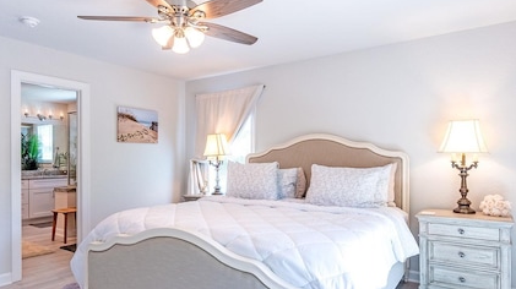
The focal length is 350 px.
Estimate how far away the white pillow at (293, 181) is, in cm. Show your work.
Edge pixels: (292, 167), (292, 198)
Real size ~ 32.2 cm
Size in pixels = 198 - 167 = 31 px
Depth = focal length * real size / size in pixels = 350 * 32.2 / 31 = 363.5 cm
